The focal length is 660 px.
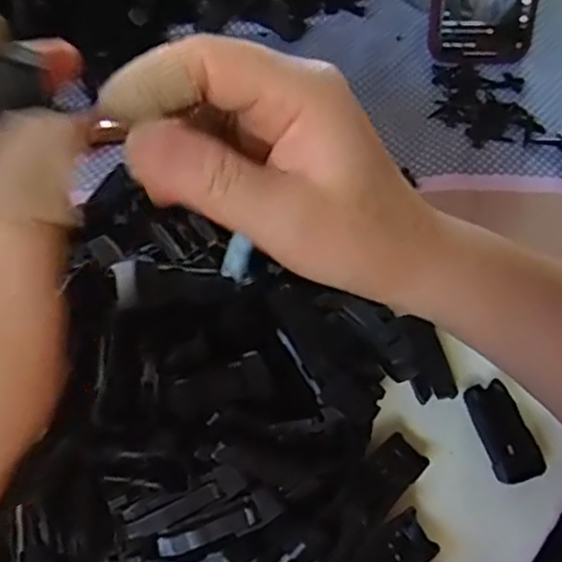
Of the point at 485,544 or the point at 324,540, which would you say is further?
the point at 485,544

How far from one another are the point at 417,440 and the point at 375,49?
29.8cm

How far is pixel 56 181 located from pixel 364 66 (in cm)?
35.4

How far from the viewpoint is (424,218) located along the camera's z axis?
0.21 metres

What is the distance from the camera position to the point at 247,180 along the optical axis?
0.19 meters

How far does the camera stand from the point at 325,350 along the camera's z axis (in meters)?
0.28

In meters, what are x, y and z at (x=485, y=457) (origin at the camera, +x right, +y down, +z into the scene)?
(0.095, 0.081, 0.309)

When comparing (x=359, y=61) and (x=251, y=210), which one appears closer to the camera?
(x=251, y=210)

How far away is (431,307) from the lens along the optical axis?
22.8 cm

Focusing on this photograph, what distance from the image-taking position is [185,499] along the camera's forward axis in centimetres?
23.8

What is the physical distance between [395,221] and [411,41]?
0.33 metres

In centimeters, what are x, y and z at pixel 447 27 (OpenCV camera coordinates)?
(12.1, -18.5, 46.9)

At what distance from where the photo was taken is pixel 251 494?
240 mm

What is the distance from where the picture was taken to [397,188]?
20.5 cm

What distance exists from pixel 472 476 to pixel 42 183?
23.4 cm

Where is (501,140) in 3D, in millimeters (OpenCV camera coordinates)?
(146, -93, 430)

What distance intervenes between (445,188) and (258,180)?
234 millimetres

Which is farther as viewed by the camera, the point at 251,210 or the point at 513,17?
the point at 513,17

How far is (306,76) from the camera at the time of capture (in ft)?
0.64

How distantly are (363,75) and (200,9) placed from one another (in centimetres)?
12.6

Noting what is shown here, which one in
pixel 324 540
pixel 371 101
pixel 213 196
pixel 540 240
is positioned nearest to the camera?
pixel 213 196

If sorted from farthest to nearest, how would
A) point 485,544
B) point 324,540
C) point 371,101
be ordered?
point 371,101
point 485,544
point 324,540

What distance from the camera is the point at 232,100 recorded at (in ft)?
0.64
